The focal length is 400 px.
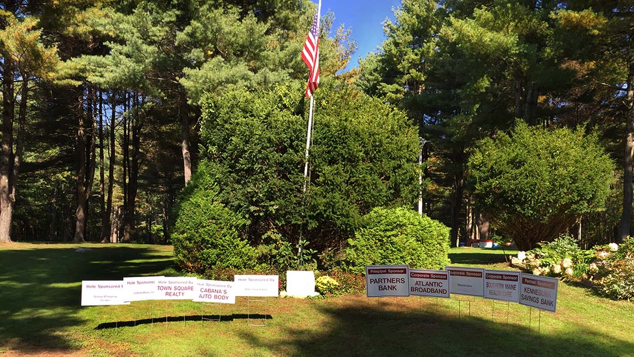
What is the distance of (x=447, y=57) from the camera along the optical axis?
28969 millimetres

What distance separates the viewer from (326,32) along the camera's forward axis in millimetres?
38094

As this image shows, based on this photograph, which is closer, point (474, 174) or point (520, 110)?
point (474, 174)

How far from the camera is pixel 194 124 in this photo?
26.5 metres

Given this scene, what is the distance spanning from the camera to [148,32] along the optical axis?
18750mm

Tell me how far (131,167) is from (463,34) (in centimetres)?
3434

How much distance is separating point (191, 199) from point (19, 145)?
17465 mm

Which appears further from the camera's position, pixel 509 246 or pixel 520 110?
pixel 509 246

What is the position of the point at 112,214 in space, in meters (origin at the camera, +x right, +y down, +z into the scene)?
(-30.32, 5.26, 58.66)

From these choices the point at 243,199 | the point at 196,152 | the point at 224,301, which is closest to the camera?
the point at 224,301

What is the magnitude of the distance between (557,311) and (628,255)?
3707 mm

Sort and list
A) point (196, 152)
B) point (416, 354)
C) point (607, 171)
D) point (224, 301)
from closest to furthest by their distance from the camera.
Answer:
point (416, 354), point (224, 301), point (607, 171), point (196, 152)

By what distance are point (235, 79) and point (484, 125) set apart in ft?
54.5

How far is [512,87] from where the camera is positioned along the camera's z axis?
83.2ft

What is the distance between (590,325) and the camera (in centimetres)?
815

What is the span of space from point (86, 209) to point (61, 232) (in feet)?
83.3

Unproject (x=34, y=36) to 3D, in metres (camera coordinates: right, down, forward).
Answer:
(-12.98, -6.51, 18.17)

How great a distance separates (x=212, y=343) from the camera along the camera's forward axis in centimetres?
684

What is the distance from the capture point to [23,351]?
613 cm

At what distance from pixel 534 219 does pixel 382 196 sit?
7.73 m

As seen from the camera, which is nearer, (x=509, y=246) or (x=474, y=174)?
(x=474, y=174)

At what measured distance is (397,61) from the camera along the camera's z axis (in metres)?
35.9

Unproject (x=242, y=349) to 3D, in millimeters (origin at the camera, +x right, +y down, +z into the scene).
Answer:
(-1251, 2859, 6613)
